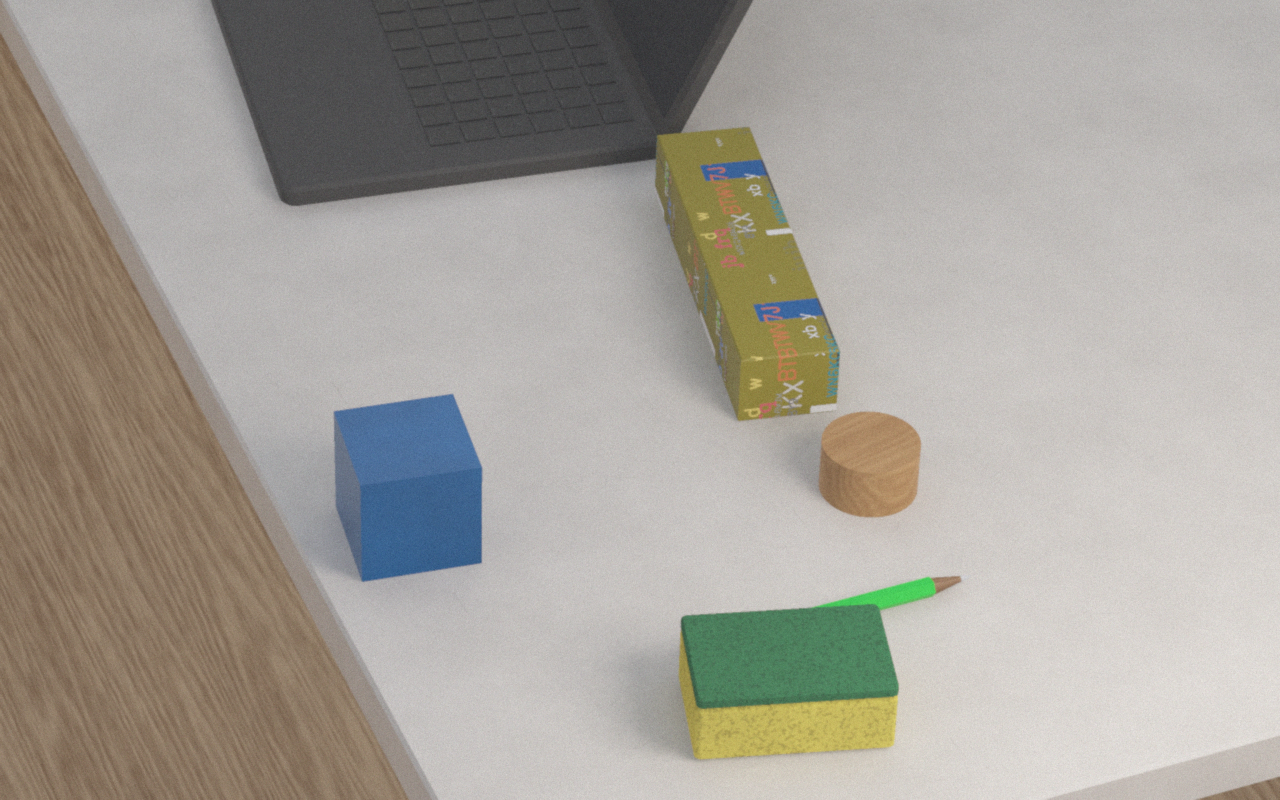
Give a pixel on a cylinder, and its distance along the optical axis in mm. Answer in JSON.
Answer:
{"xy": [869, 464], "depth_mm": 2012}

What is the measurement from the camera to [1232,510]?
2.035m

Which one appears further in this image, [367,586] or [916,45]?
[916,45]

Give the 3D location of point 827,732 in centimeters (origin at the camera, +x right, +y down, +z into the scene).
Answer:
(8.3, 14.7, 188.2)

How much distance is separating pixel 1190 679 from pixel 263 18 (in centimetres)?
69.5

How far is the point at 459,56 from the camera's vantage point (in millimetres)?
2310

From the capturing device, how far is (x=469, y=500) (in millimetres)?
1964

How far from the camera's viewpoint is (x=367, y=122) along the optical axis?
7.409 ft

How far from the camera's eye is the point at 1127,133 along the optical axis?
2290 millimetres

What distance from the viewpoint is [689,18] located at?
2252mm

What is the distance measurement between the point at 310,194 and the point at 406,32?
15.6cm

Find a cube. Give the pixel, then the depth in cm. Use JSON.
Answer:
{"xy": [408, 487], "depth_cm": 195.0}

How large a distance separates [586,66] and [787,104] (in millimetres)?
111

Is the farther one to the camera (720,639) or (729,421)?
(729,421)

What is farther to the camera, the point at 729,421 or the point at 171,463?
the point at 171,463

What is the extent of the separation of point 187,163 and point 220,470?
1.228 m

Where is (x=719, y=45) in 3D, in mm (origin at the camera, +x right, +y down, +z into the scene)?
(42, -185, 2223)

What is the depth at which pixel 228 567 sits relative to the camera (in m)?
3.358

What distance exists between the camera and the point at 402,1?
2354 mm
